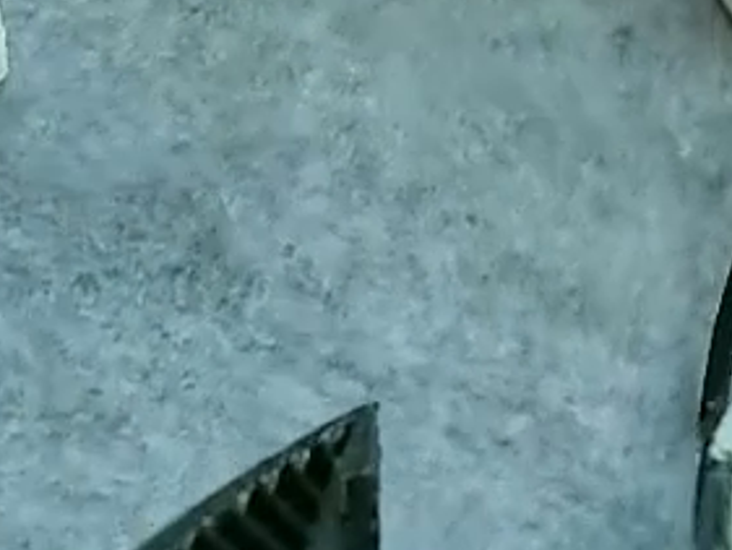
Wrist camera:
From the viewpoint of this photo, the spot at pixel (24,327) is 7.7 inches away.
The camera is separated from the spot at pixel (360,277) by 8.3 inches.
The spot at pixel (14,334) sits 7.6 inches from the camera.
The z-distance from the camera to the spot at pixel (712,376) is 8.4 inches.
The vector from the spot at pixel (360,277) to the spot at pixel (14,334) has a length of 2.3 inches.
The spot at pixel (56,350) and the spot at pixel (444,126) differ in depth, and the closer of them is the spot at pixel (56,350).
